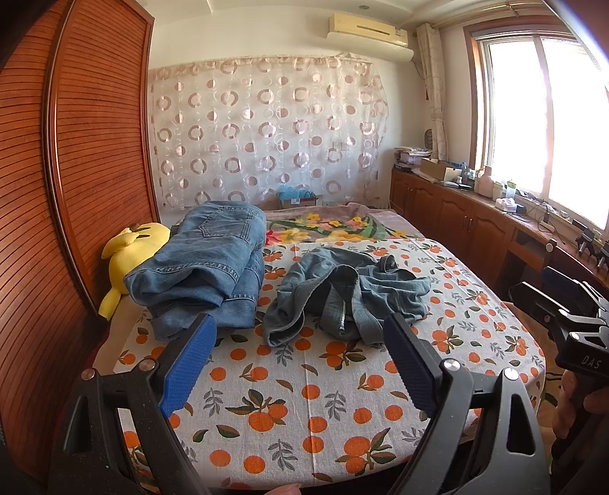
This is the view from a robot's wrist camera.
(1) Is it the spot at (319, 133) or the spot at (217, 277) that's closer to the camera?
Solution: spot at (217, 277)
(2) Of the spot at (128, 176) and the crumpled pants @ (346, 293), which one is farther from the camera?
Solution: spot at (128, 176)
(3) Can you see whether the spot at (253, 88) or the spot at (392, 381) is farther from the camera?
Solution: spot at (253, 88)
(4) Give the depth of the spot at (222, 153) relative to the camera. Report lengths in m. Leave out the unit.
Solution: 1.87
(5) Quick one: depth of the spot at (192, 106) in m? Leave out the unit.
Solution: 1.60
